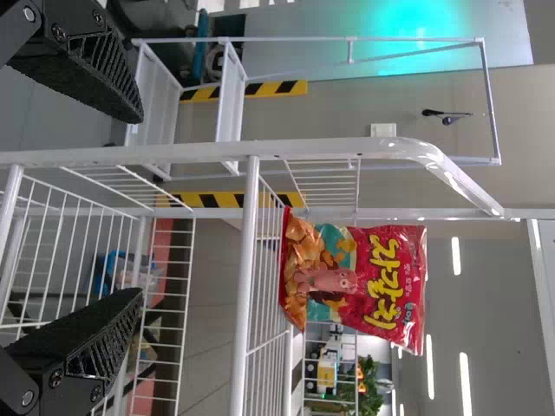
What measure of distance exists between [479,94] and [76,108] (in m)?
1.722

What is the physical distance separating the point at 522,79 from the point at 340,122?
2.813 ft

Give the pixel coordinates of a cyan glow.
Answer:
[411, 30]

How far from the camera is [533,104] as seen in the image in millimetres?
1531

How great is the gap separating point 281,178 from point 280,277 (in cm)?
126.7

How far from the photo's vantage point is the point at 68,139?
1.168 m

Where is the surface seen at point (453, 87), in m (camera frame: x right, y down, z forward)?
(0.849, -0.560, 1.620)

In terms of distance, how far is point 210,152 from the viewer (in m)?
0.321

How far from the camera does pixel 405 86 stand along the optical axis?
168.2cm

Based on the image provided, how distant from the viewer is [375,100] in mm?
1696

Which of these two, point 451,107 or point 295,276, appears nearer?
point 295,276

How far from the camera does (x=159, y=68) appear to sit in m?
1.670

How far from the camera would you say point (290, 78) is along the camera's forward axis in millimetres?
1862

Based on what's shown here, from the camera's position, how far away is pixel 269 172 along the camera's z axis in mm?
1688

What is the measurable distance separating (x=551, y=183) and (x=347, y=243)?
1.430 metres

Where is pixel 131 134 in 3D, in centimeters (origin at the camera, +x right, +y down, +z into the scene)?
(-61.5, -29.6, 143.4)

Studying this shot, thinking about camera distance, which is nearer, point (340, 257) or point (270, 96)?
point (340, 257)
